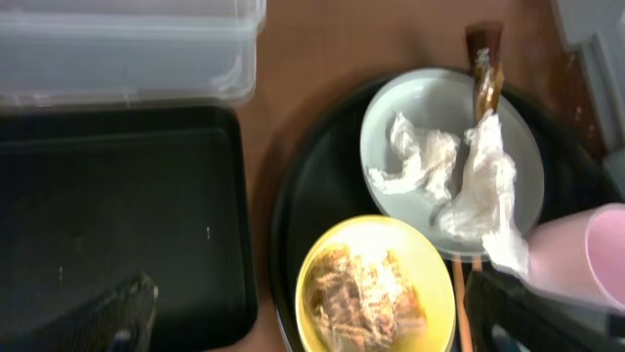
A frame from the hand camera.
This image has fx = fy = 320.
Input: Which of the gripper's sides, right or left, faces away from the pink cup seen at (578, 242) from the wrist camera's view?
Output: left
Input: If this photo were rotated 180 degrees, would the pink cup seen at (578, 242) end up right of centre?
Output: no
